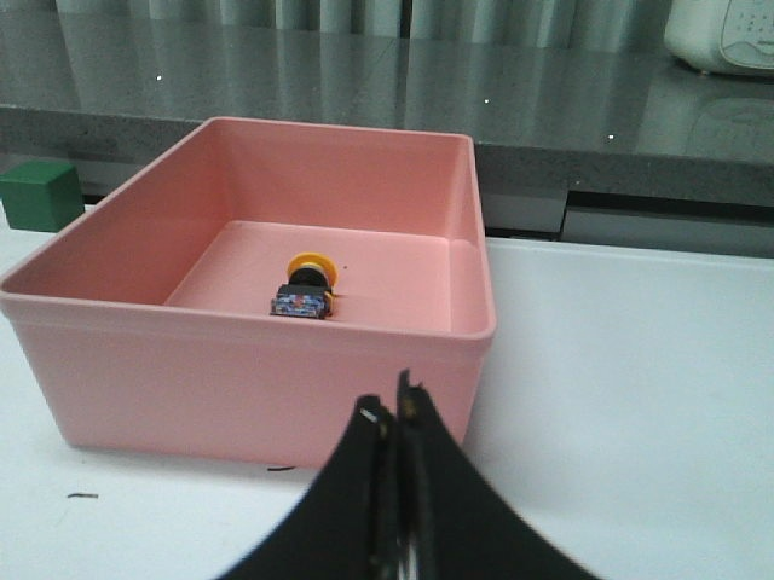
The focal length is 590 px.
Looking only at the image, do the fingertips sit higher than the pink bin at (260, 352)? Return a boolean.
False.

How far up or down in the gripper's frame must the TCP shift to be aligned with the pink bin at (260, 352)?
Move the gripper 0.064 m down.

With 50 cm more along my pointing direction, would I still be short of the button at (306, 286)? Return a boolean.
False

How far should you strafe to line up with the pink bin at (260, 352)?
That's 0.063 m to the left.

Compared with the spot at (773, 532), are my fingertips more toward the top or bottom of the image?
The fingertips are closer to the top edge than the spot at (773, 532).

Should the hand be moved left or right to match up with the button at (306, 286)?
Should be left.

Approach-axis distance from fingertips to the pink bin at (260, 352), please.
0.158 m ahead.

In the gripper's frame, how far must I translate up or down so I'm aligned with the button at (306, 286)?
Go 0.089 m down.

